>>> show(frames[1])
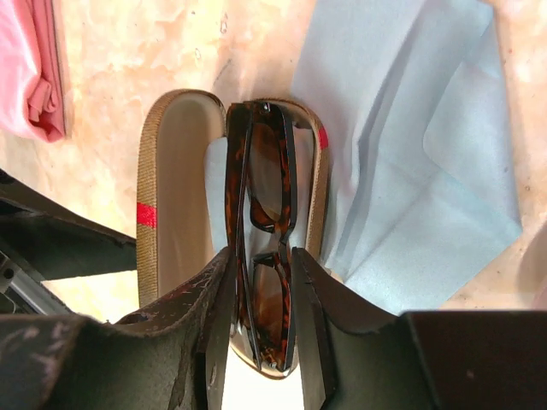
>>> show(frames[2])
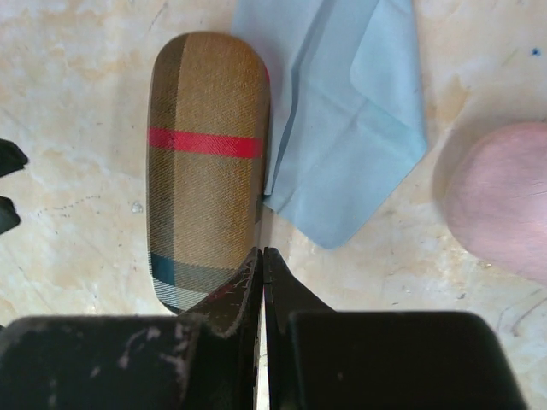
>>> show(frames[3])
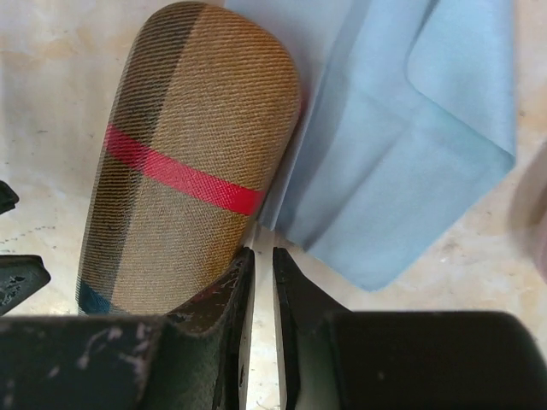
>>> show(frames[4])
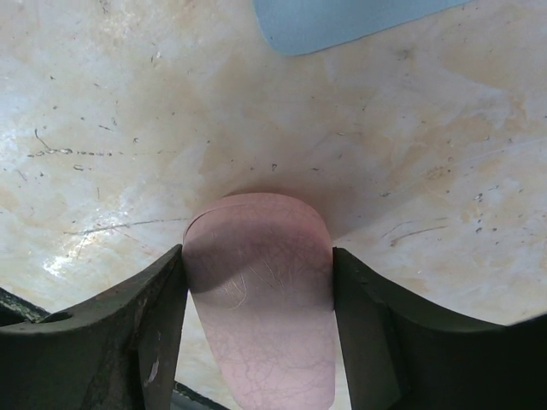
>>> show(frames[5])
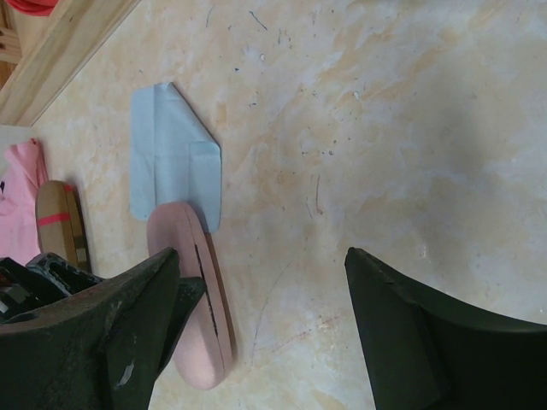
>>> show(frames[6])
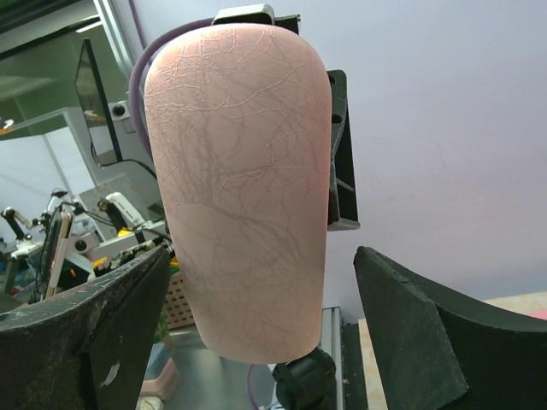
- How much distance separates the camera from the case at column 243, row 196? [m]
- 0.113 m.
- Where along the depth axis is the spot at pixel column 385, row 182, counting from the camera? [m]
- 0.702 m.
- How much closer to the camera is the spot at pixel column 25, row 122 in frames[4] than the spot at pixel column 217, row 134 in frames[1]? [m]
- 0.053 m.
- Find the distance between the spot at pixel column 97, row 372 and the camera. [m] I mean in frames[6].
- 0.086 m.
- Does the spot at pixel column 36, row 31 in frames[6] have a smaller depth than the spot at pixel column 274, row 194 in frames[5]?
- Nope.
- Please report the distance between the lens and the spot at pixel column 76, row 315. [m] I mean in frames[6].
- 0.077 m.
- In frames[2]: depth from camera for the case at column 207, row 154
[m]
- 0.162 m.
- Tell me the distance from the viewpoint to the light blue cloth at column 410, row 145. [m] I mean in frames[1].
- 0.150 m.
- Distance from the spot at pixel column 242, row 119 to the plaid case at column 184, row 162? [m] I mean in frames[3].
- 0.024 m.
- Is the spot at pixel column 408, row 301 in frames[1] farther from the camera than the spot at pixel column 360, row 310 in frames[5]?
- Yep.
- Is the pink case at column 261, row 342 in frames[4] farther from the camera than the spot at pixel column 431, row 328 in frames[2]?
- Yep.
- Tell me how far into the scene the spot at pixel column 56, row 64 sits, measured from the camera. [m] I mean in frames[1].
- 0.278 m.
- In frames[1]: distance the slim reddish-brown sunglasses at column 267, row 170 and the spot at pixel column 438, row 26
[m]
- 0.094 m.
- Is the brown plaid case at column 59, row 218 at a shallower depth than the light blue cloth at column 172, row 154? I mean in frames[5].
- Nope.
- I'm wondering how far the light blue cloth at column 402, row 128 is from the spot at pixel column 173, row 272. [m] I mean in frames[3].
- 0.102 m.
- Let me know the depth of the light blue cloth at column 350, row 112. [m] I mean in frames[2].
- 0.171 m.
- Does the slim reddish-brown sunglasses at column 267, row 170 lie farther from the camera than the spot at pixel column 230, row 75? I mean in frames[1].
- Nope.
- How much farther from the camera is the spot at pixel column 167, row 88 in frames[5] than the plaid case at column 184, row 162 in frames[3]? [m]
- 0.199 m.
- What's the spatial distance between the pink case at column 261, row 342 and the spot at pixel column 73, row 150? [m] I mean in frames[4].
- 0.107 m.
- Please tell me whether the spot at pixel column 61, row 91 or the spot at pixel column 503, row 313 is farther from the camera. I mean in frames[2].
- The spot at pixel column 61, row 91.
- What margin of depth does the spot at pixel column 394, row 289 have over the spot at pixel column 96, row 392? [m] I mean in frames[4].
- 0.030 m.
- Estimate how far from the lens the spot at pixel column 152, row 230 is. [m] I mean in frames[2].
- 0.182 m.
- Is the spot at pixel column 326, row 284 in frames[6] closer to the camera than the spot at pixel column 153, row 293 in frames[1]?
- Nope.
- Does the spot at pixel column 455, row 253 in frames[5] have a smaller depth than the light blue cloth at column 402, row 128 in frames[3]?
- Nope.
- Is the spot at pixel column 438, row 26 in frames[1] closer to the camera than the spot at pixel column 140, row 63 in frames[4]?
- Nope.
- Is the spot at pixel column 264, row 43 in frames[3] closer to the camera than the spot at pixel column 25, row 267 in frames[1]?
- Yep.
